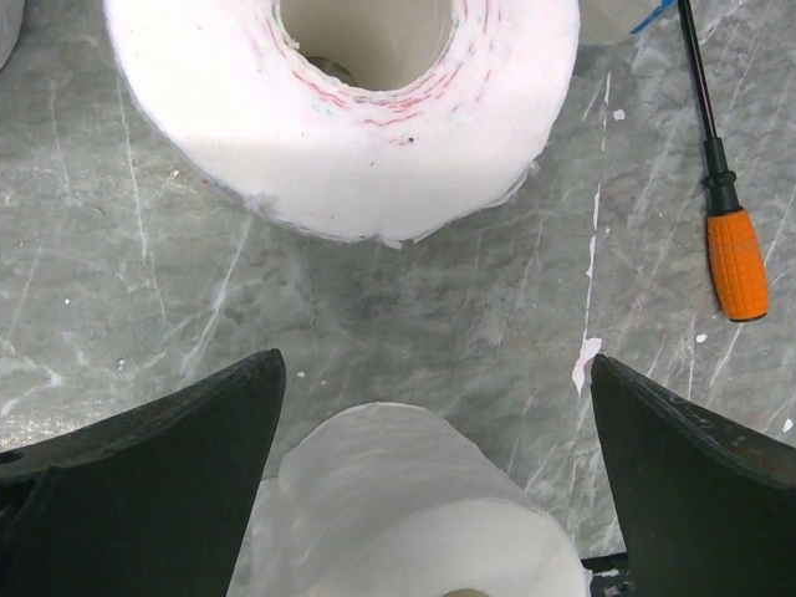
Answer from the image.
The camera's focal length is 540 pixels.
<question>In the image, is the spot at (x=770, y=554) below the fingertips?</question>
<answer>Yes.</answer>
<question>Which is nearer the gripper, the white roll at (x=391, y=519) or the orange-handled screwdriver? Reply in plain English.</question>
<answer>I'd say the white roll.</answer>
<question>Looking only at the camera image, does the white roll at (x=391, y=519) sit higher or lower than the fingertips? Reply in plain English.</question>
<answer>The white roll at (x=391, y=519) is lower in the camera image.</answer>
